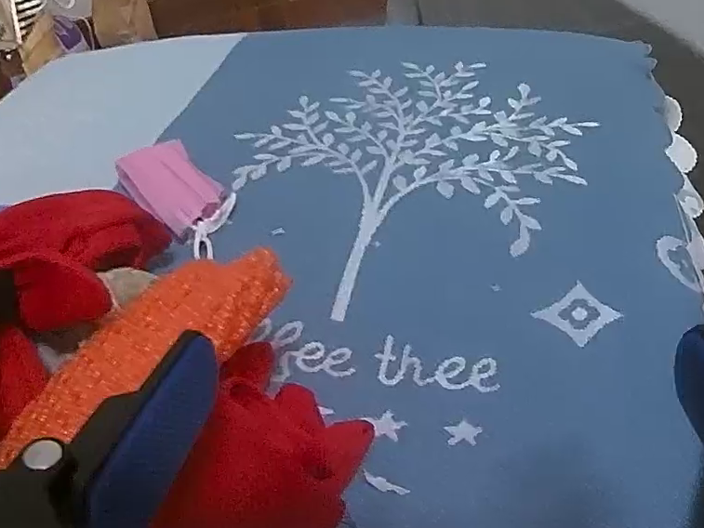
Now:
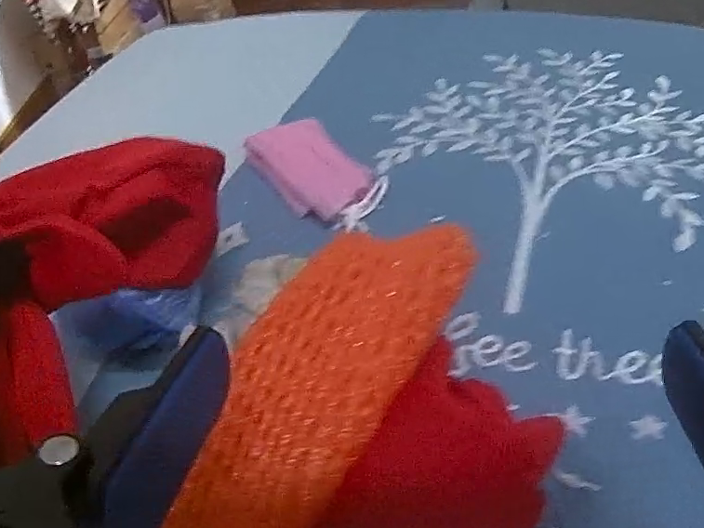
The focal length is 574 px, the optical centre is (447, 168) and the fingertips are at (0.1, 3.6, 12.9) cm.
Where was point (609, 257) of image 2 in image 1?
[440, 264]
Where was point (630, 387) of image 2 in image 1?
[448, 392]
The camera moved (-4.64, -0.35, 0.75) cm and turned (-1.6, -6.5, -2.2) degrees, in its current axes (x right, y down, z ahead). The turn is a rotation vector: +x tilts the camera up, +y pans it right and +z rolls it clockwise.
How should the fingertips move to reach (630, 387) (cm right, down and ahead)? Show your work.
In image 1: (448, 392)
Lens distortion: too large to triangulate
Depth by eye ≈ 18.5 cm
Right of the camera ≈ 6.5 cm
Down from the camera ≈ 7.7 cm
From the fingertips = (right, down, depth) − fingertips = (6.5, 7.7, 18.5) − (0.1, 3.6, 12.9) = (6.4, 4.1, 5.6) cm
If I closed now, would that point be between the fingertips? no
